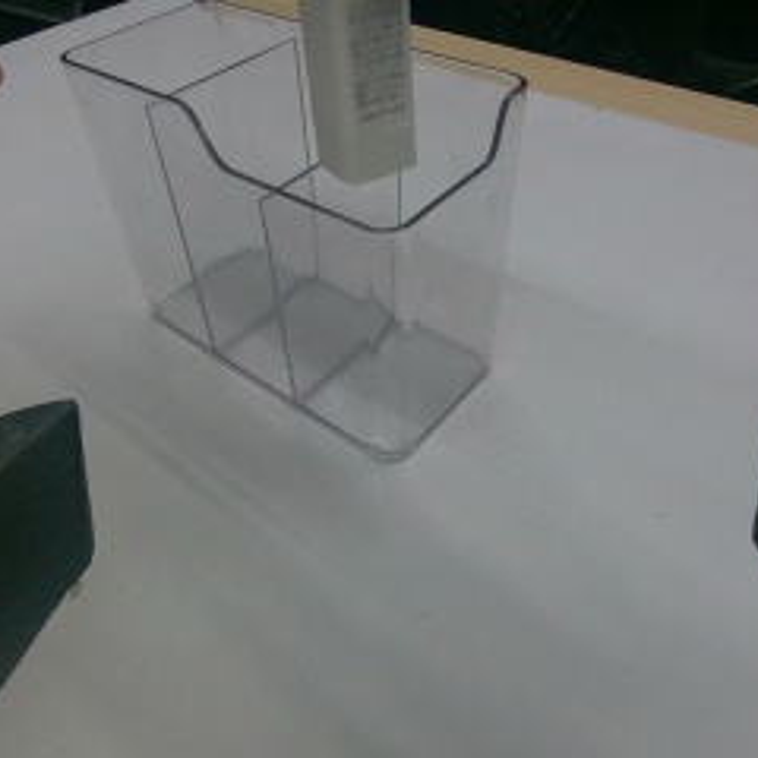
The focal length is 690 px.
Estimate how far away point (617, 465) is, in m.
0.209
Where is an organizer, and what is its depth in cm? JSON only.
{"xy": [320, 276], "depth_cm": 17.4}
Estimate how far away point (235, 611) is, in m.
0.184
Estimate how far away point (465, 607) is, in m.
0.180
